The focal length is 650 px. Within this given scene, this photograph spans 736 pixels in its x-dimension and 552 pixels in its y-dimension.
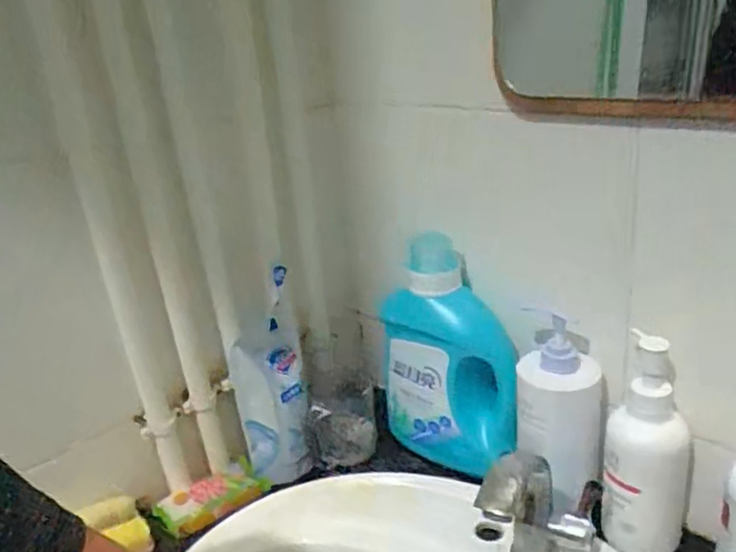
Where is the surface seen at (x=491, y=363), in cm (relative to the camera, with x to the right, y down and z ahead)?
(13.6, 9.6, 71.1)

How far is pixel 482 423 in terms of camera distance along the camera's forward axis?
72.5 centimetres

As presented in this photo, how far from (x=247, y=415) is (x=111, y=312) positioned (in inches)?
7.68

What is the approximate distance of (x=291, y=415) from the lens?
75.4 centimetres

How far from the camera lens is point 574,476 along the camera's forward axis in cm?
71.2

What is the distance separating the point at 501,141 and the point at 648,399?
309 mm

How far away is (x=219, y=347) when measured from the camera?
786 millimetres

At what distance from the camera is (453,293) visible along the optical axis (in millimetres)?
719

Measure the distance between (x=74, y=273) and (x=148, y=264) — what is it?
80 mm

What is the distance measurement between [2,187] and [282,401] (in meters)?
0.388

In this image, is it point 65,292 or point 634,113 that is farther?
point 65,292

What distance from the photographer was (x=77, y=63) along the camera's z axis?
0.670 meters

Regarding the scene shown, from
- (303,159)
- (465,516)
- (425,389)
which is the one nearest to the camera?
(465,516)

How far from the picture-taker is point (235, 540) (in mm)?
704

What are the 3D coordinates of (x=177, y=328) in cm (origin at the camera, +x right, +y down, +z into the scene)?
(-22.3, 6.2, 75.9)

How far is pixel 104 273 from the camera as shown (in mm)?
727

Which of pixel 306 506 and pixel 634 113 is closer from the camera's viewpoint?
pixel 634 113

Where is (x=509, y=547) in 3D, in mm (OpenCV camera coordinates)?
(139, 267, 636)

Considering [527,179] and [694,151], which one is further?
[527,179]

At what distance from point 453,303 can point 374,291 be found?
109 millimetres

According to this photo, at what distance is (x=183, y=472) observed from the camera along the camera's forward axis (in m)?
0.758

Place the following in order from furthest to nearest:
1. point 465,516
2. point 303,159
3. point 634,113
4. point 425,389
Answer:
point 303,159 > point 425,389 > point 465,516 > point 634,113

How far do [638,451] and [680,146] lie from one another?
27.6cm
